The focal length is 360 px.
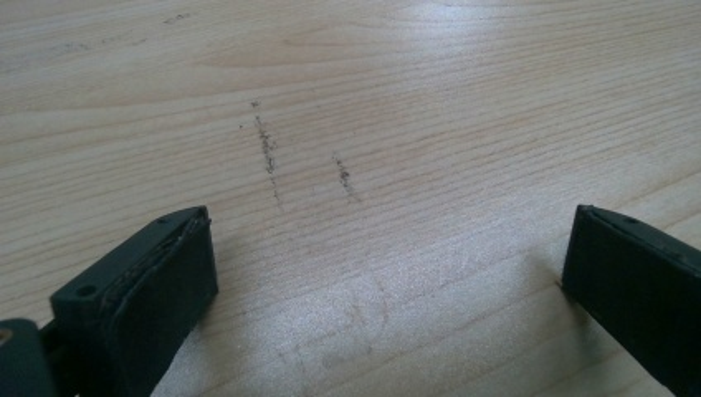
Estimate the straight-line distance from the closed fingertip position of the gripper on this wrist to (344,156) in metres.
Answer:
0.024

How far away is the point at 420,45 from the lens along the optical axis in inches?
5.36

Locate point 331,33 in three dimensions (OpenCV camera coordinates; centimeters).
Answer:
(-0.8, -6.4, 14.0)

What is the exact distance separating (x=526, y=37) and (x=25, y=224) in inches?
7.13

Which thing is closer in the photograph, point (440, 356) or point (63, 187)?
point (440, 356)

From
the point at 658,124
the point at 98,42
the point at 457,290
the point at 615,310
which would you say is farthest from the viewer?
the point at 98,42

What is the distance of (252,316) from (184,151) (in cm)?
5.9

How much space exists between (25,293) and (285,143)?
8.2 cm

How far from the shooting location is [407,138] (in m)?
0.117

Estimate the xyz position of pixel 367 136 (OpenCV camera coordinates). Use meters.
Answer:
(0.006, -0.020, 0.117)

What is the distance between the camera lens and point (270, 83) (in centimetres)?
12.8

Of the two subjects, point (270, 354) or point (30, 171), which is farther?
point (30, 171)

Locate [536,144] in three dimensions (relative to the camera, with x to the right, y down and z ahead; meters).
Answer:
(0.060, -0.017, 0.115)

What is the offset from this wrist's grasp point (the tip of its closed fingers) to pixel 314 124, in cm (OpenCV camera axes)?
(-2.2, -3.2, 0.6)

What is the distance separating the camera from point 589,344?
0.289 feet

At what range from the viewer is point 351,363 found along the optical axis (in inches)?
3.43

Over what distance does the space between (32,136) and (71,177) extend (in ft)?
0.082

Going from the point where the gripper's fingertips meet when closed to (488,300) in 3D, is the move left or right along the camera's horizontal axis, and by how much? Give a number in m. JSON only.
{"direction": "right", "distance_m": 0.026}

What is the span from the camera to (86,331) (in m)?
0.053

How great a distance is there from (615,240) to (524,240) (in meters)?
0.031

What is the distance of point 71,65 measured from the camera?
13.4 cm

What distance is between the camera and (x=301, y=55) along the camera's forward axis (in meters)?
0.135

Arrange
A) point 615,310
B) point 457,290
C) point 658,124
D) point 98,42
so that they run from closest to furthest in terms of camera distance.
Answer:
point 615,310 < point 457,290 < point 658,124 < point 98,42

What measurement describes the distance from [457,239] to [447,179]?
1.9 cm

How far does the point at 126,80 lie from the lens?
13.0 centimetres

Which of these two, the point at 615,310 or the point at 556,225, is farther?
the point at 556,225

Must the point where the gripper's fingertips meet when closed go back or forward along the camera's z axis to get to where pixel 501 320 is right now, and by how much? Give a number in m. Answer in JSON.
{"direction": "back", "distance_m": 0.022}
